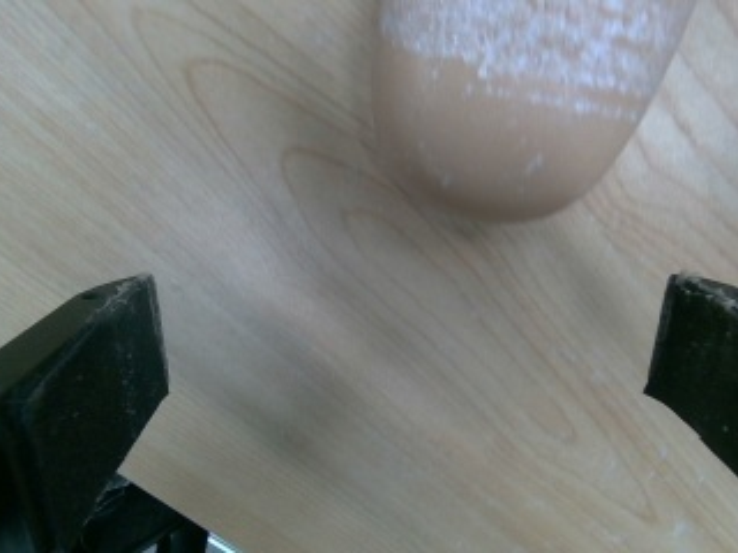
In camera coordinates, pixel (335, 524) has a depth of 18 cm.
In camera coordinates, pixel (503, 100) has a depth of 9 cm.
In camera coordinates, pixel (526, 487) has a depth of 17 cm.
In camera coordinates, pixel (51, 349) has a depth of 6 cm.
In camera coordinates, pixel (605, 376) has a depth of 15 cm.
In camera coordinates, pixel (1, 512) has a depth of 5 cm.
